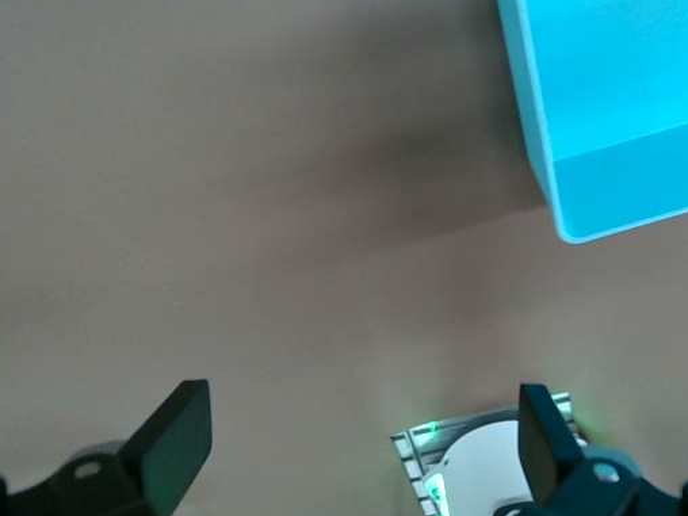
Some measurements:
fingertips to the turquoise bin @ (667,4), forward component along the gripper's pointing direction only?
225 millimetres
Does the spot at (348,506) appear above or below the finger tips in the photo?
below
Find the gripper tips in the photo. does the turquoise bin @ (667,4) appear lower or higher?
higher
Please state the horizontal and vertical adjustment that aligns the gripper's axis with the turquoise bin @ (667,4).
199 millimetres to the right, 178 millimetres up
